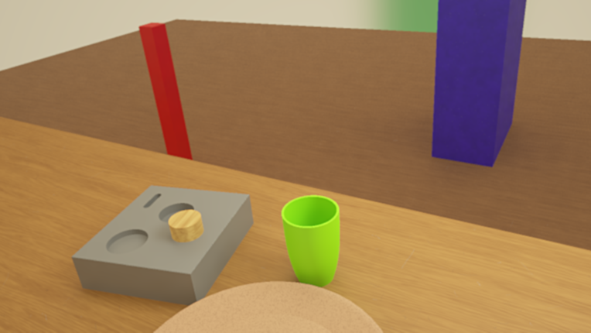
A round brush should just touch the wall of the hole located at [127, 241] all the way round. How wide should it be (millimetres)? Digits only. 48
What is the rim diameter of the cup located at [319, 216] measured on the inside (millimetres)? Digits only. 59
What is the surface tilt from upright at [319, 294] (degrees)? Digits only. 64
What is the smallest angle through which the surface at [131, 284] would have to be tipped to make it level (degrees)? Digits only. 90
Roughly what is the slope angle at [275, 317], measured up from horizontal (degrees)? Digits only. 1
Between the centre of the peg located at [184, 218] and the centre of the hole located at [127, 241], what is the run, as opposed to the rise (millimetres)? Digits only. 71
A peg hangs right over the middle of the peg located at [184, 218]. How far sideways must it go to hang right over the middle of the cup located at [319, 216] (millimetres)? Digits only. 155
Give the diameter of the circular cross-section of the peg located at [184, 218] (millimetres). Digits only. 38
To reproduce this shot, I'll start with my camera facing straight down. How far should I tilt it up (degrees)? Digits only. 62
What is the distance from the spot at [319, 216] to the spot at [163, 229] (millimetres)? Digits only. 193
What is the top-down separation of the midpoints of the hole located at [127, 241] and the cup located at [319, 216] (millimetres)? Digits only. 223
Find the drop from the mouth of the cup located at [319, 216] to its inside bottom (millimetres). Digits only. 82
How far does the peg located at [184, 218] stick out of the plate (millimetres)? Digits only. 20
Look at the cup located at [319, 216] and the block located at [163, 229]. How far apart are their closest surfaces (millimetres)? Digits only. 84
